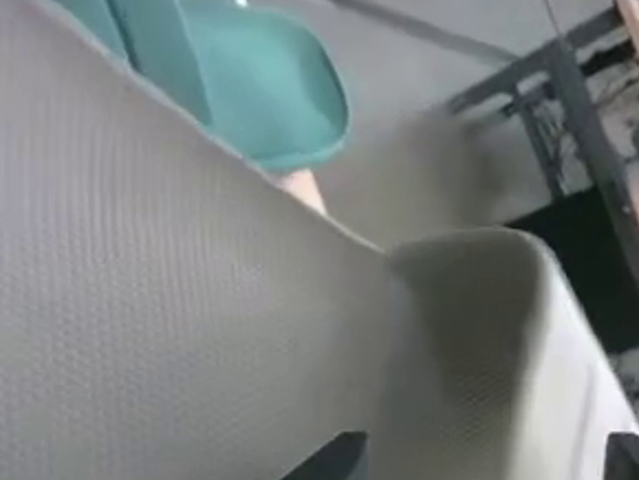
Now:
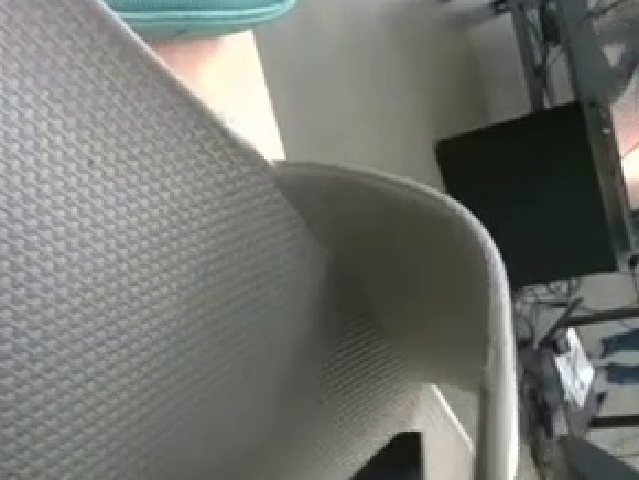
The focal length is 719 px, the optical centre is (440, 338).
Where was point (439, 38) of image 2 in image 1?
[456, 148]
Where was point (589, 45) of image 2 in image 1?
[598, 133]
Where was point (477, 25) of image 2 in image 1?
[489, 130]
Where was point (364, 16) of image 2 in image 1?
[386, 138]
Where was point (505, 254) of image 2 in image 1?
hidden
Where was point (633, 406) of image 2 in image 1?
out of view
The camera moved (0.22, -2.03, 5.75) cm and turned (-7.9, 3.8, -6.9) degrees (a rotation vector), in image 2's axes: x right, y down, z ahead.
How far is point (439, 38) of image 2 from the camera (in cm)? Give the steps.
Same point in image 1: (456, 148)
Lens distortion: small
With the camera's turn undone = (456, 148) rotated by (7.9, -3.8, 6.9) degrees = (438, 38)
Disparity in x = 438 - 439 = -1 px, too small to triangulate
Depth by eye: about 273.2 cm
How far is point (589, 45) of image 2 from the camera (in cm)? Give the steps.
Same point in image 1: (598, 133)
Lens distortion: small
With the camera's turn undone = (598, 133) rotated by (7.9, -3.8, 6.9) degrees = (585, 43)
Disparity in x = 585 - 589 = -4 px, too small to triangulate
Depth by eye: about 265.9 cm
